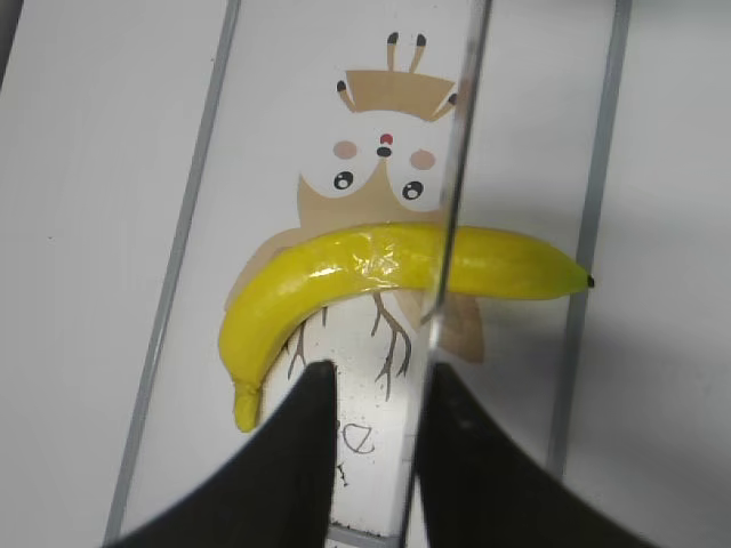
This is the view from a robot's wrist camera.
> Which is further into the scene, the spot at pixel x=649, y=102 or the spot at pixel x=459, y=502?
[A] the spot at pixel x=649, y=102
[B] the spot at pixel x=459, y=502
A
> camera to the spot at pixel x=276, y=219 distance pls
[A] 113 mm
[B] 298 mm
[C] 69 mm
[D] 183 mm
B
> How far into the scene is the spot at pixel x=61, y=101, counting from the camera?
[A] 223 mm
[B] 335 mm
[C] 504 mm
B
